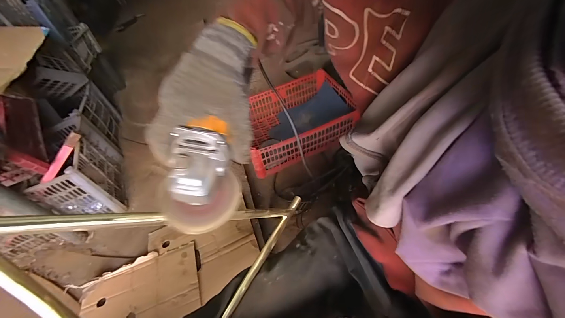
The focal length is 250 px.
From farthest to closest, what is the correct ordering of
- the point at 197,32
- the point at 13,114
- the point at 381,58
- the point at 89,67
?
the point at 197,32 → the point at 89,67 → the point at 13,114 → the point at 381,58

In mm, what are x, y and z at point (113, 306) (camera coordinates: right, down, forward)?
(-459, 401, 675)

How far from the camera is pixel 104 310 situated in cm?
66.8

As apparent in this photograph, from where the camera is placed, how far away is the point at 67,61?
0.917m

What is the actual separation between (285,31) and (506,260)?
1.001 feet

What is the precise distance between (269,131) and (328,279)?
72.3 centimetres

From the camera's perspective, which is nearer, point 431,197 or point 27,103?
point 431,197

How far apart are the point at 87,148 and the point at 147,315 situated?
634mm

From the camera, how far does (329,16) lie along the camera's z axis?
30.9cm

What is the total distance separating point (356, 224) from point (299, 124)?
0.677 metres

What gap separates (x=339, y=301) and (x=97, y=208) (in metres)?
0.829

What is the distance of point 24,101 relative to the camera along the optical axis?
0.728 metres

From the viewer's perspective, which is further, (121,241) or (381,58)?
(121,241)

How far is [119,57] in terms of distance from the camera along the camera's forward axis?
56.94 inches

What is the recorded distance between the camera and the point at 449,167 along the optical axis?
17.7 centimetres

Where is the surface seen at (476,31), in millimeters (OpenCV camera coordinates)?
(140, -92, 179)

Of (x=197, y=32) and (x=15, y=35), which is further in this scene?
(x=197, y=32)

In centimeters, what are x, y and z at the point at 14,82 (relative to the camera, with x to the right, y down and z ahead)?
(-70.2, -19.9, 65.0)

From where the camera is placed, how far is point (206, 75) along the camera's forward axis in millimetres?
276

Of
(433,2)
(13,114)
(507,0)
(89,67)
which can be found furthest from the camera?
(89,67)

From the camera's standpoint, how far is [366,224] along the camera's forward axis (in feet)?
1.359

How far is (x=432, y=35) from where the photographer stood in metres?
0.224

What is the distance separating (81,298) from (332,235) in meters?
0.732
